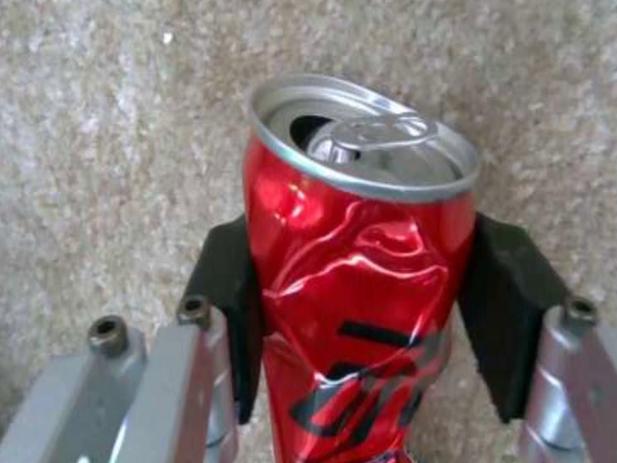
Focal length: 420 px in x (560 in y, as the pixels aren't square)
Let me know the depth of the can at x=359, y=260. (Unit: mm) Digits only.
87

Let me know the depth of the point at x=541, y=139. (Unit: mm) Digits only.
118

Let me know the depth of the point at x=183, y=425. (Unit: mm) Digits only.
63

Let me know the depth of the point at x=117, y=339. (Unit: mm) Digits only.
78

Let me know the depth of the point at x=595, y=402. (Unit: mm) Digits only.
70

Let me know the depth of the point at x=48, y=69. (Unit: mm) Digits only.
147

